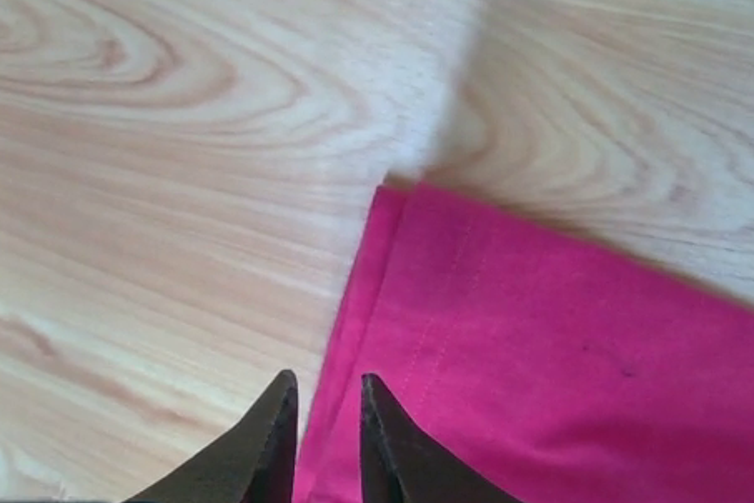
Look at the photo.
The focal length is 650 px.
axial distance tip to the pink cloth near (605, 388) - 1.3 cm
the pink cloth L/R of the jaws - right
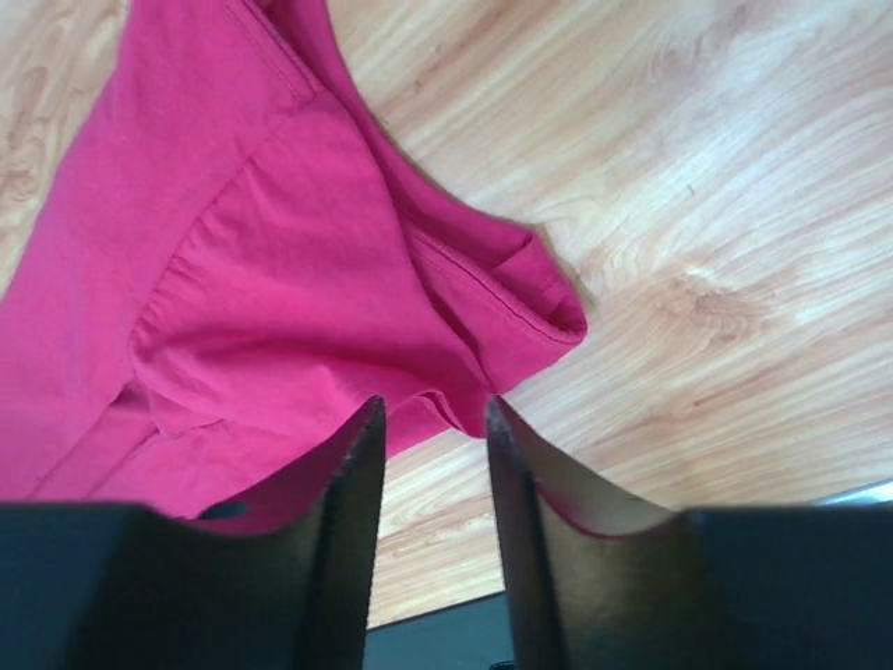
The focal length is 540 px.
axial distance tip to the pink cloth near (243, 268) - 10.6 cm
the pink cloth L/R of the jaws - left
